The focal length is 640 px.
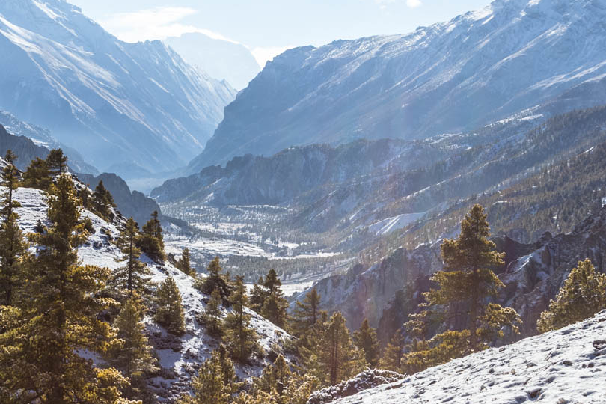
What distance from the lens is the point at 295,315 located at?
75.9m

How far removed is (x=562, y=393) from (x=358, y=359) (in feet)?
172

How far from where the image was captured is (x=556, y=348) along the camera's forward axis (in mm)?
13881

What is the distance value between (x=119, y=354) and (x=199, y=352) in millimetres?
19748

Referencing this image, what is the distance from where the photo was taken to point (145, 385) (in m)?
48.3

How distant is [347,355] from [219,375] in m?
25.6

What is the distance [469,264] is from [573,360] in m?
30.5

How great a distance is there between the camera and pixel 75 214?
2387 centimetres

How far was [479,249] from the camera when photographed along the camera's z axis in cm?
4165

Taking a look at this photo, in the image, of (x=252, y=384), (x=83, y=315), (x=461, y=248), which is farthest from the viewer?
(x=252, y=384)

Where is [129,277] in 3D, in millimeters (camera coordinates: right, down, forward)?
(-14613, 6188, 52948)

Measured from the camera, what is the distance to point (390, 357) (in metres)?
76.6

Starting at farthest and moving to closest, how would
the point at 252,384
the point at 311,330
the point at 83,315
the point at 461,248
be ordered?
the point at 311,330 → the point at 252,384 → the point at 461,248 → the point at 83,315

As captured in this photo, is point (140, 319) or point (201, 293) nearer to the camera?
point (140, 319)

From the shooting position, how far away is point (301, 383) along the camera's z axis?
35802 mm

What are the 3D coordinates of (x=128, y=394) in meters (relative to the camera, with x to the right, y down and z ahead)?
(-12.68, 13.59, 46.22)

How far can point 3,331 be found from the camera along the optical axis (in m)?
30.7

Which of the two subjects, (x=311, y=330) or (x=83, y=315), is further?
(x=311, y=330)

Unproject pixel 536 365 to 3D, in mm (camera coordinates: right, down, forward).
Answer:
(4355, 3046, 12865)

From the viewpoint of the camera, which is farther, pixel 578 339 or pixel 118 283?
pixel 118 283

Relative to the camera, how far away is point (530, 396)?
1101 centimetres

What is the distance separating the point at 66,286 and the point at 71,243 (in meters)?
1.54

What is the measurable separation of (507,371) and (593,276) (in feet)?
104
